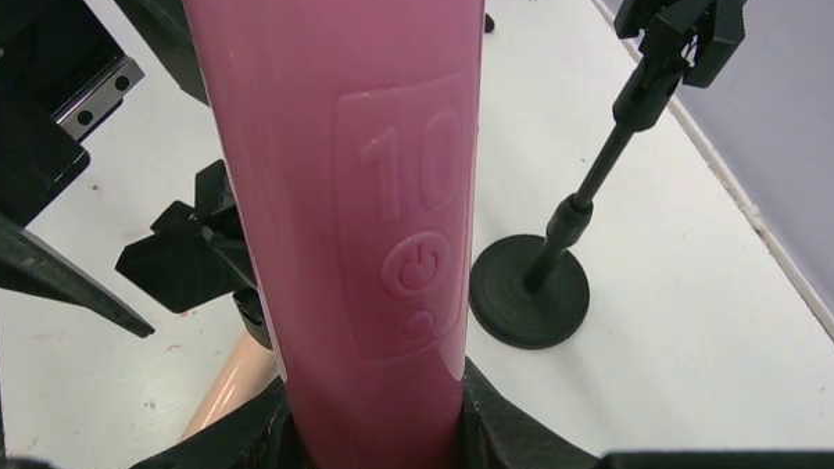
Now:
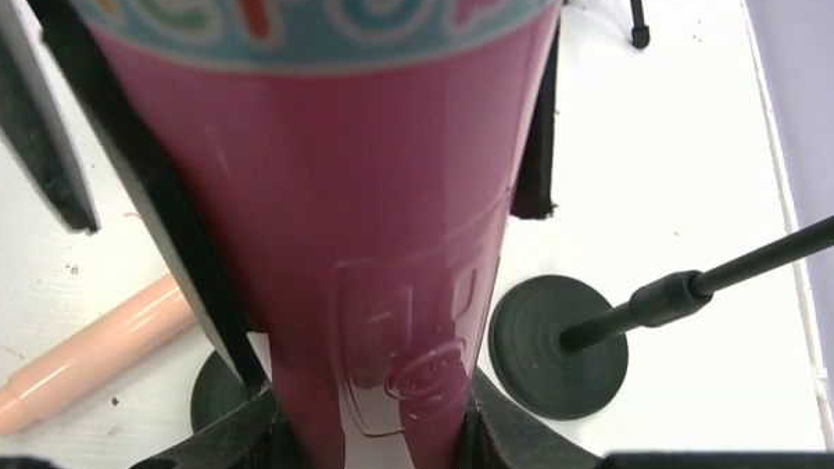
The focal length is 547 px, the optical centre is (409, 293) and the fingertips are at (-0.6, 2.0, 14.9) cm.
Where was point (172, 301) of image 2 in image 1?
[239, 373]
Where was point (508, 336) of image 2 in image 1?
[485, 302]
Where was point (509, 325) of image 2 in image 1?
[482, 293]
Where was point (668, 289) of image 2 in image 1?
[561, 216]
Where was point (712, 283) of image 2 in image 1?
[586, 196]
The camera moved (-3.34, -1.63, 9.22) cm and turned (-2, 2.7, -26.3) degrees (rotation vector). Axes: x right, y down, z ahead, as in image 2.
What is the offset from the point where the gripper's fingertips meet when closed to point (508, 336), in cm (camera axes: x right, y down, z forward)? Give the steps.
Match in image 1: (485, 302)
Lens distortion: small
Corrected for the turn = (485, 302) rotated by (2, -2.7, 26.3) degrees = (452, 310)
Shift in x = 452 - 508 = -56 px
Pixels from centre = 452 - 409 = 43 px
Depth = (focal length * move right - pixels from centre * move ahead) / shift = (547 * (-3.34) - 43 * 9.22) / (-56) = (-1826.98 - 396.46) / (-56) = -2223.44 / (-56) = 39.7 cm
Right of the camera = (x - centre x) * depth / focal length = (508 - 409) * 39.7 / 547 = 7.2 cm
Down from the camera = (y - centre y) * depth / focal length = (336 - 293) * 39.7 / 547 = 3.1 cm
From the fingertips = (right, down, depth) - fingertips = (7.2, 3.1, 39.7) - (-0.6, 2.0, 14.9) = (7.8, 1.1, 24.8) cm
If I closed now, would that point be between the fingertips? no
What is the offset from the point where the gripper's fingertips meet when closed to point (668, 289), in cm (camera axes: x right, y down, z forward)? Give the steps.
Match in image 1: (561, 216)
Lens distortion: small
Corrected for the turn = (561, 216) rotated by (2, -2.7, 26.3) degrees = (557, 267)
Shift in x = 557 - 668 = -111 px
Pixels from centre = 557 - 409 = 148 px
Depth = (focal length * move right - pixels from centre * move ahead) / shift = (547 * (-3.34) - 148 * 9.22) / (-111) = (-1826.98 - 1364.56) / (-111) = -3191.54 / (-111) = 28.8 cm
Right of the camera = (x - centre x) * depth / focal length = (668 - 409) * 28.8 / 547 = 13.6 cm
Down from the camera = (y - centre y) * depth / focal length = (289 - 293) * 28.8 / 547 = -0.2 cm
From the fingertips = (right, down, depth) - fingertips = (13.6, -0.2, 28.8) - (-0.6, 2.0, 14.9) = (14.2, -2.2, 13.9) cm
If I closed now, would that point be between the fingertips? no
